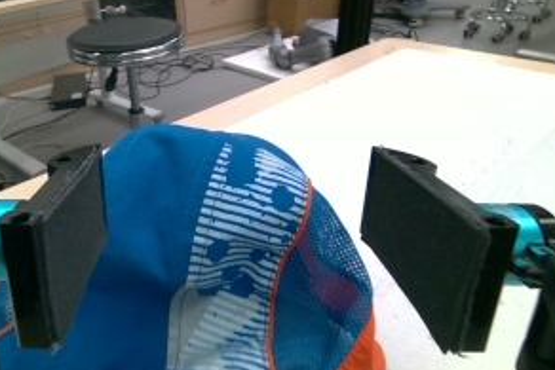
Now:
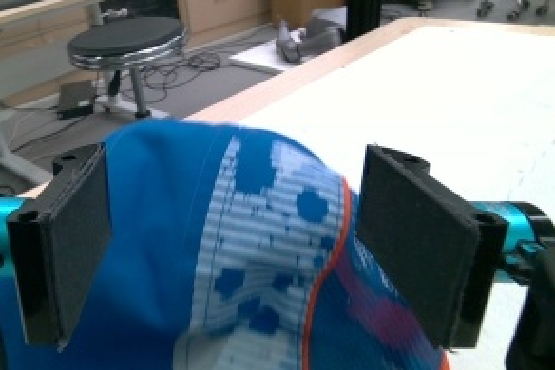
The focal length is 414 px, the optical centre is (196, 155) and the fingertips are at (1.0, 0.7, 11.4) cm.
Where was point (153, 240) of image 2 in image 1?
[162, 217]
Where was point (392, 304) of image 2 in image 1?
[340, 278]
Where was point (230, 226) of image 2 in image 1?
[221, 209]
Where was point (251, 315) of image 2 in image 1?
[232, 279]
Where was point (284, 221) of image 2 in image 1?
[261, 208]
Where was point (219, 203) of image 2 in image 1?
[213, 192]
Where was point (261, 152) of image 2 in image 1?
[247, 155]
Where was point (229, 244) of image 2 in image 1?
[220, 222]
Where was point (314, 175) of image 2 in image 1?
[286, 175]
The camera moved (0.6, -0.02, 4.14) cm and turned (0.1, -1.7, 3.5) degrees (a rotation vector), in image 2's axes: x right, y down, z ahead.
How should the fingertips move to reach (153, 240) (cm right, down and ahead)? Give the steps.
Same point in image 1: (162, 217)
Lens distortion: small
Without the rotation = (162, 217) rotated by (-0.1, 1.7, -3.5) degrees = (178, 219)
Disparity in x = 178 - 153 = 25 px
Pixels from centre = 178 - 196 = -18 px
Depth = (focal length * move right - pixels from centre * move ahead) / disparity = (414 * 0.6 - (-18) * 4.14) / 25 = (248.4 - (-74.52)) / 25 = 322.92 / 25 = 12.9 cm
Right of the camera = (x - centre x) * depth / focal length = (153 - 196) * 12.9 / 414 = -1.3 cm
Down from the camera = (y - centre y) * depth / focal length = (240 - 155) * 12.9 / 414 = 2.6 cm
From the fingertips = (right, down, depth) - fingertips = (-1.3, 2.6, 12.9) - (1.0, 0.7, 11.4) = (-2.3, 1.9, 1.5) cm
Is that point where the fingertips would close? no
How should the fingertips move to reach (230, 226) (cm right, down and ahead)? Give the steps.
Same point in image 1: (221, 209)
Lens distortion: small
Without the rotation = (221, 209) rotated by (-0.1, 1.7, -3.5) degrees = (237, 208)
Disparity in y = 208 - 226 = -18 px
Pixels from centre = 208 - 155 = 53 px
Depth = (focal length * move down - pixels from centre * move ahead) / disparity = (414 * (-0.02) - 53 * 4.14) / (-18) = (-8.28 - 219.42) / (-18) = -227.7 / (-18) = 12.6 cm
Right of the camera = (x - centre x) * depth / focal length = (230 - 196) * 12.6 / 414 = 1.0 cm
Down from the camera = (y - centre y) * depth / focal length = (226 - 155) * 12.6 / 414 = 2.2 cm
From the fingertips = (right, down, depth) - fingertips = (1.0, 2.2, 12.6) - (1.0, 0.7, 11.4) = (0.0, 1.5, 1.2) cm
Is that point where the fingertips would close? maybe
